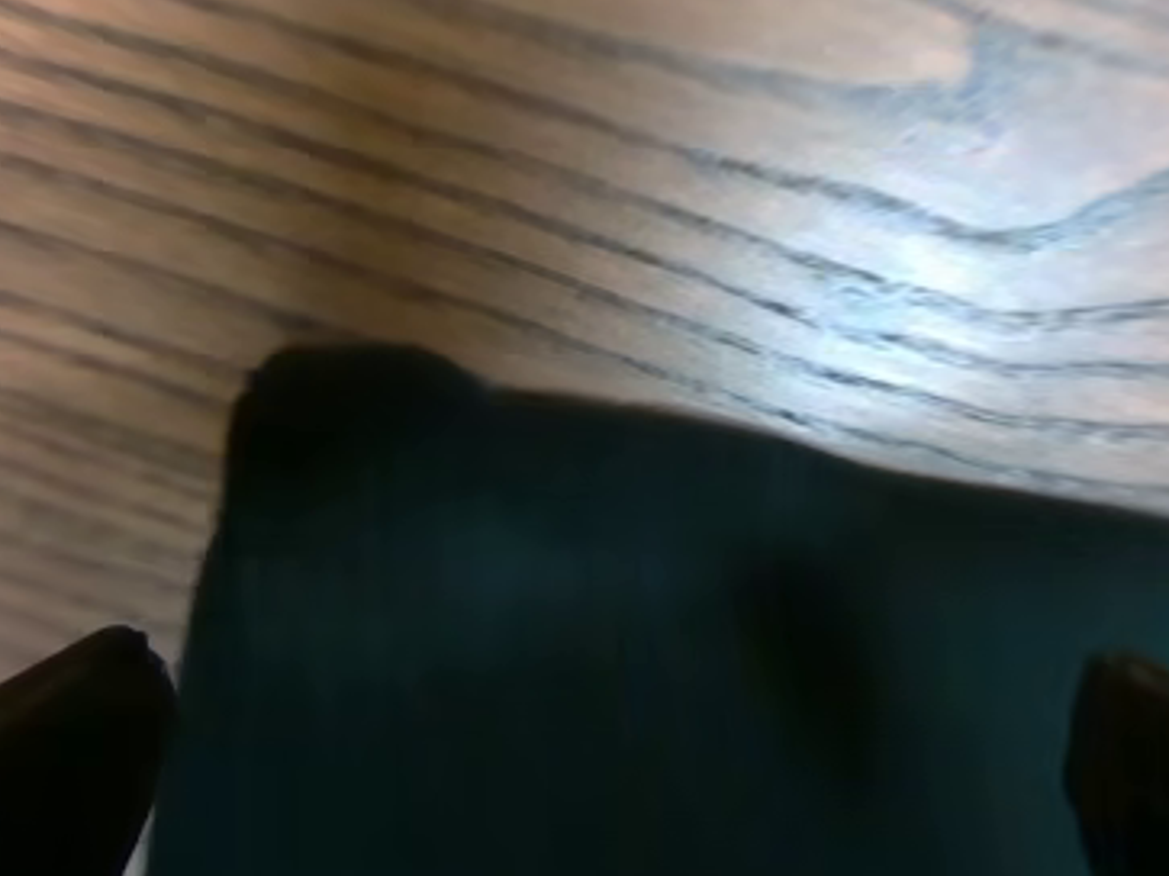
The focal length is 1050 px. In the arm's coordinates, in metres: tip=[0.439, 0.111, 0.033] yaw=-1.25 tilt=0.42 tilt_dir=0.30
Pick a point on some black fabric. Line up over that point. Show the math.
Black fabric: pixel (623, 652)
Where the gripper would land: (611, 567)
Offset right in the image ≈ 0.002 m
Offset up in the image ≈ -0.011 m
Image right, in the arm's axes = (cos(yaw), sin(yaw)) = (cos(-1.25), sin(-1.25)) = (0.315, -0.949)
Image up, in the arm's axes = (-sin(yaw), cos(yaw)) = (0.949, 0.315)
Move = offset right * image right + offset up * image up = 0.002 * (0.315, -0.949) + (-0.011) * (0.949, 0.315) = (-0.010, -0.005) m
New position = tip + move = (0.439, 0.111) + (-0.010, -0.005) = (0.429, 0.106) m
Distance to move = sqrt((-0.010)^2 + (-0.005)^2) = 0.011 m
Already lined up (within 0.02 m)? 0.011 < 0.02, so yes
